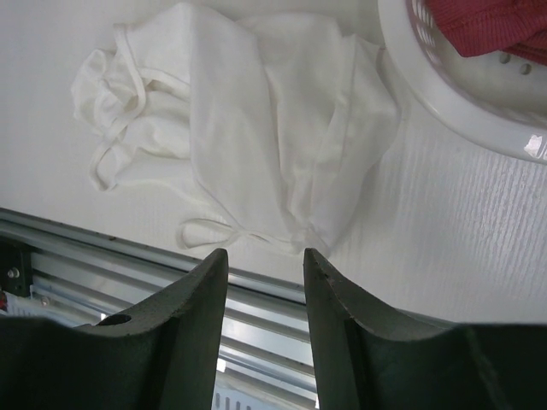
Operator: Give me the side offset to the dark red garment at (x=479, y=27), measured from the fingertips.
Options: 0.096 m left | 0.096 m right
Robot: 0.096 m right
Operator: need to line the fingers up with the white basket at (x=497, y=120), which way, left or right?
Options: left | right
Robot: right
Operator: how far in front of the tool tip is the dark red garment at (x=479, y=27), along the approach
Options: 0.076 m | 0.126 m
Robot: 0.076 m
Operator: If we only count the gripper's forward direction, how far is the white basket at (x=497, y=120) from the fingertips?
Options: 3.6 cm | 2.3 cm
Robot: 2.3 cm
